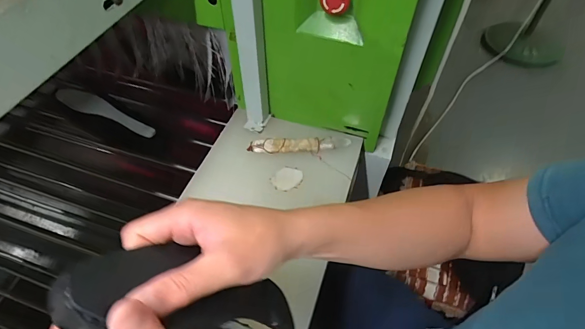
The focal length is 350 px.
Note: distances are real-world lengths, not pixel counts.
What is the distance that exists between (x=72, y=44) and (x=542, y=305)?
0.458 metres

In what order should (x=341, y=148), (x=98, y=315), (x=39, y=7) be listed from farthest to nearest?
(x=341, y=148)
(x=39, y=7)
(x=98, y=315)

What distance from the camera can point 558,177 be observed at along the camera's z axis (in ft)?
1.009

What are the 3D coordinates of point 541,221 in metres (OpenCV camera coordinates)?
(0.226, 0.052, 0.314)

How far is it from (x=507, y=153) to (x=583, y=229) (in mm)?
1992

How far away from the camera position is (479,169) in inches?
74.76

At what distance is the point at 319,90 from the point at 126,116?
0.351 metres

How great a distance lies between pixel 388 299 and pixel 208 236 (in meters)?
0.530

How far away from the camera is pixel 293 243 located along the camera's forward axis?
0.277 metres

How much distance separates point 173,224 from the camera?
10.10 inches

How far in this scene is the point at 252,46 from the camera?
50.4cm

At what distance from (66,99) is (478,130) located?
1.878 m

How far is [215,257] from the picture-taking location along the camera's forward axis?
23.8 centimetres

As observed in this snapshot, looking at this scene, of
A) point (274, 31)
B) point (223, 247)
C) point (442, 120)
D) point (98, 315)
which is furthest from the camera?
point (442, 120)

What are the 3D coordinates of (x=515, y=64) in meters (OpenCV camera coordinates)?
(1.199, -0.537, 1.908)

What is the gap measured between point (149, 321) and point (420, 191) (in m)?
0.310

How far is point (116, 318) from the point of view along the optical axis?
0.187 m

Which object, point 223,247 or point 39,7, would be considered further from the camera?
point 39,7

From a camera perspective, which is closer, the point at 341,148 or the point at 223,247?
the point at 223,247

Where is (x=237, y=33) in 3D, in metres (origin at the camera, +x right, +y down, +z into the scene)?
(-0.078, -0.185, 0.501)

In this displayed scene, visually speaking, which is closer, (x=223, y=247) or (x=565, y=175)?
(x=223, y=247)

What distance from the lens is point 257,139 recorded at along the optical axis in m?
0.583

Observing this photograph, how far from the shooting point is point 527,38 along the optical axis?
6.704 feet
